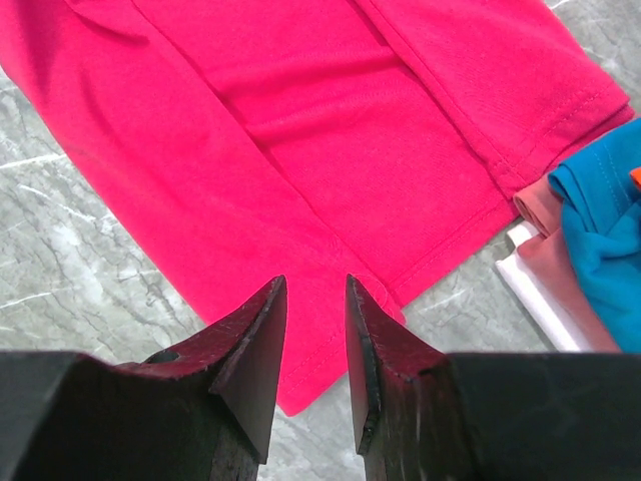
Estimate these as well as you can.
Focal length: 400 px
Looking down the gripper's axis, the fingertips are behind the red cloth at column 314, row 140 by 10 cm.
